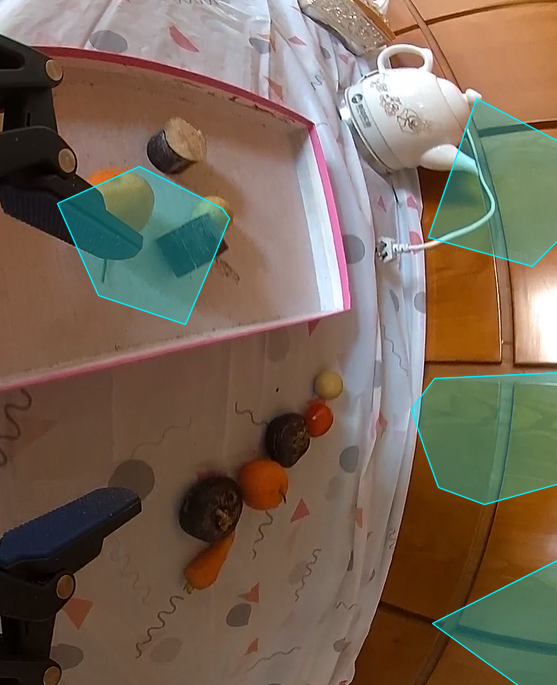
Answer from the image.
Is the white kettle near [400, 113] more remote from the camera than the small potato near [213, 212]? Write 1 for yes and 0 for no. 1
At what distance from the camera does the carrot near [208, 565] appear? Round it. 8 inches.
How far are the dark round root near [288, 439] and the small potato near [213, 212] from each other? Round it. 7 inches.
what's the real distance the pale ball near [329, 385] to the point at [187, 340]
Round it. 6 inches.
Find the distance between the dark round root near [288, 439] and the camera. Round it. 10 inches.
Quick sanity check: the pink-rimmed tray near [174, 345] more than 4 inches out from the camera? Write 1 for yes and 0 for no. 1
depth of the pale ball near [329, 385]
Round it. 12 inches.
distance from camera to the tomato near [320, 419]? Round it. 11 inches.
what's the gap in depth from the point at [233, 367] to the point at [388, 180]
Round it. 9 inches.
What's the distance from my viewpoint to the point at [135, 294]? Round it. 7 inches.
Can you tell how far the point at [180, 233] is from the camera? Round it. 7 inches.
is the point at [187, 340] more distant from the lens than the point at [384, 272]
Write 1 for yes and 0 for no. 0
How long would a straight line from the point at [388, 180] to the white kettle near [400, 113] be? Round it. 5 inches.
